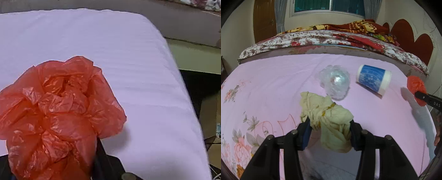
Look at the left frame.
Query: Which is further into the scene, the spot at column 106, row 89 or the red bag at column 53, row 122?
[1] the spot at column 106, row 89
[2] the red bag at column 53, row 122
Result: 1
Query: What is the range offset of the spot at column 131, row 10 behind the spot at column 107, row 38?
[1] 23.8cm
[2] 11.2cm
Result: 2
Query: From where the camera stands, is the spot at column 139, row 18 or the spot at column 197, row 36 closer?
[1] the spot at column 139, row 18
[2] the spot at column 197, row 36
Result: 1
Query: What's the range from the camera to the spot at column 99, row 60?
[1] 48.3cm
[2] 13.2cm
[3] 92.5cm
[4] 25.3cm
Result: 4
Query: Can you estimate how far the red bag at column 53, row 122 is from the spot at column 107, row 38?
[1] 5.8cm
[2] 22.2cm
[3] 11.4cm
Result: 2
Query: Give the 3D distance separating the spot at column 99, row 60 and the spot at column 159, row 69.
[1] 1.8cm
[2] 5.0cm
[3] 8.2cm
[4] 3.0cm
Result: 3
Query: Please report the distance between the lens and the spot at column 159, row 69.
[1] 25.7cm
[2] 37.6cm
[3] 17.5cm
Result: 1
